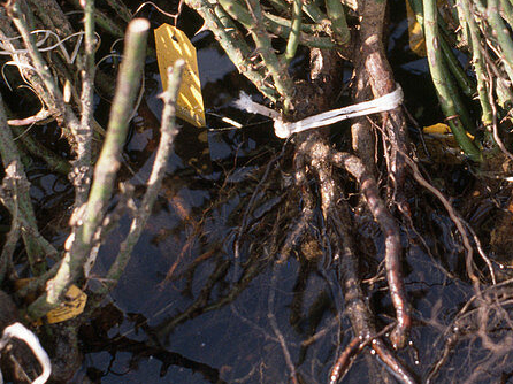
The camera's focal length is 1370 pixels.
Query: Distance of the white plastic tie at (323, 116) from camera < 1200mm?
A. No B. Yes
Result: B
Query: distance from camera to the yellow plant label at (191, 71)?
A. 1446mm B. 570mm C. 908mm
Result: C
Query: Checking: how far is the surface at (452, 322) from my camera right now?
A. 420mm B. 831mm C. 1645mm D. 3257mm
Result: B
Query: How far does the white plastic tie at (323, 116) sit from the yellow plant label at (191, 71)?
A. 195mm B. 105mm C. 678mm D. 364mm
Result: B
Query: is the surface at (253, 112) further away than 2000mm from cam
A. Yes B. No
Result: B
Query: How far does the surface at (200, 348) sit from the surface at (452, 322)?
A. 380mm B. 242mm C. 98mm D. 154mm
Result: D
